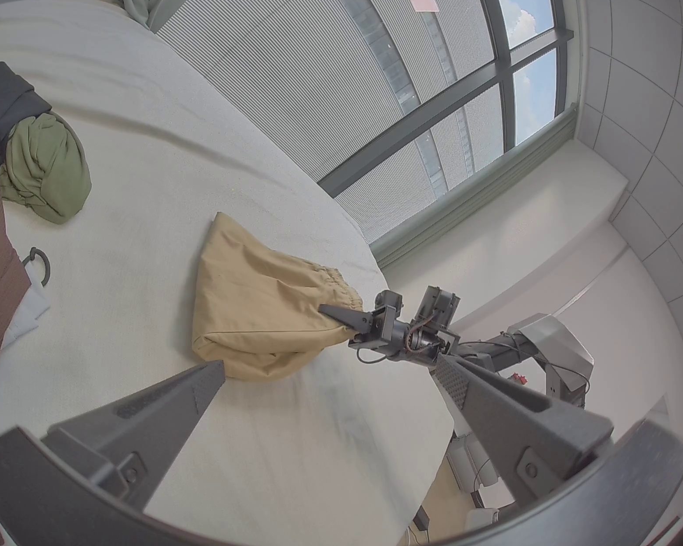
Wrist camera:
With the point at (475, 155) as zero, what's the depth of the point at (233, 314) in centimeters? -139.5
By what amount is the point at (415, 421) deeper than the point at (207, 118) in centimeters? 12.5
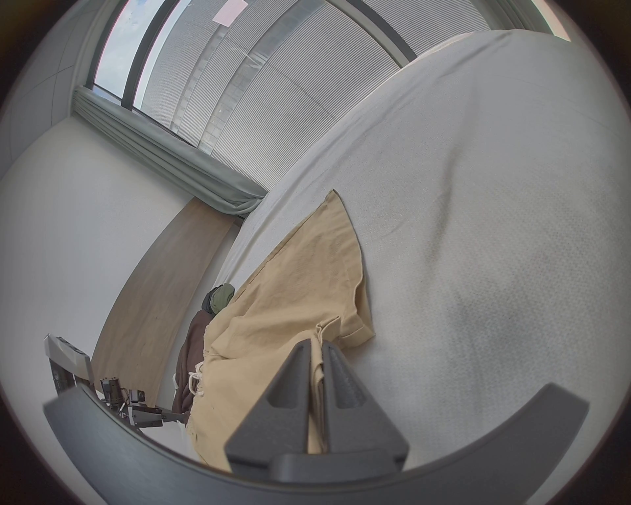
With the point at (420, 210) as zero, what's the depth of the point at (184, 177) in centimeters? 87.9
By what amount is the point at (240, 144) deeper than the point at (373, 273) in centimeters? 89.7
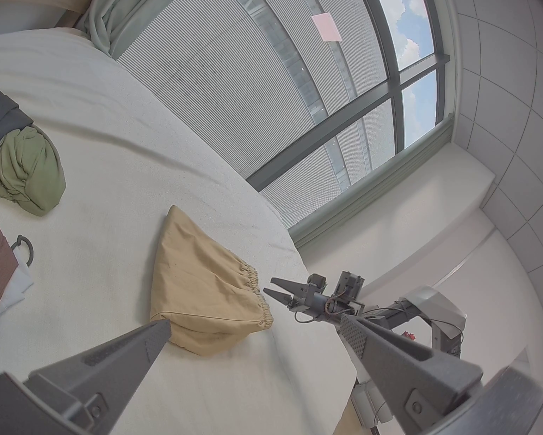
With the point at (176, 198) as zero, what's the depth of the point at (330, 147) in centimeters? 110.8
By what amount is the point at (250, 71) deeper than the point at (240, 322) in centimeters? 69.7
